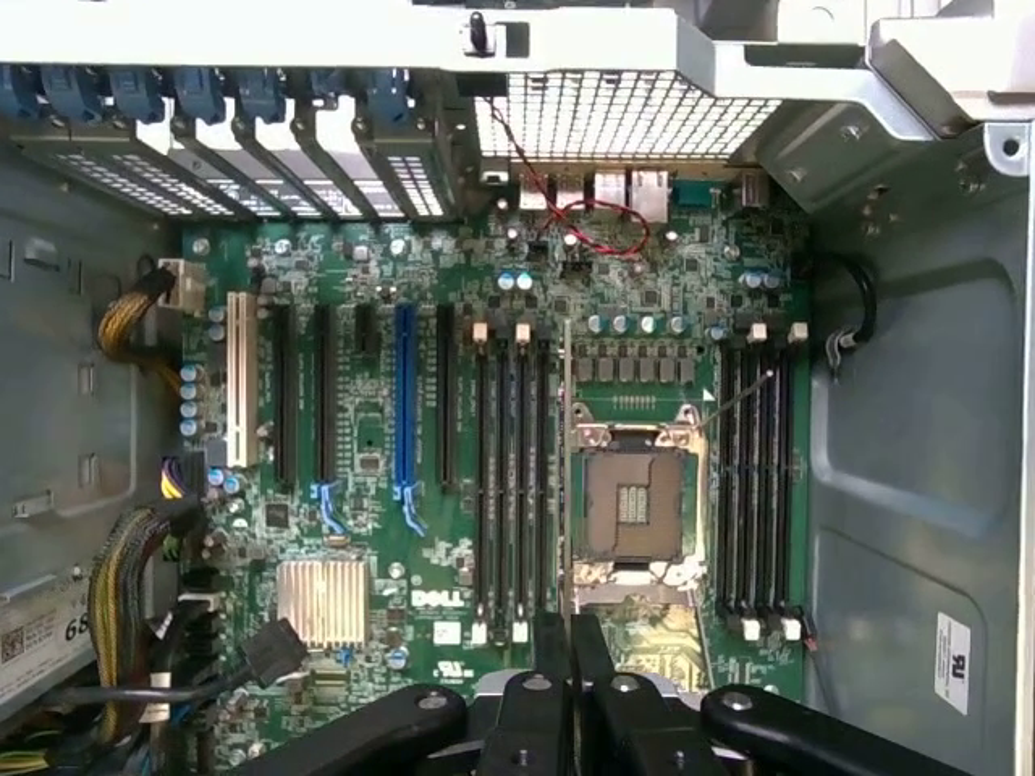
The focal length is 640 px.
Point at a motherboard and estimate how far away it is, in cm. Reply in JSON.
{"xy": [473, 427], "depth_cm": 32.7}
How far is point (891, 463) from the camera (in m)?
0.26
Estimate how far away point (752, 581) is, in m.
0.33
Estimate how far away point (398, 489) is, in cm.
31.4
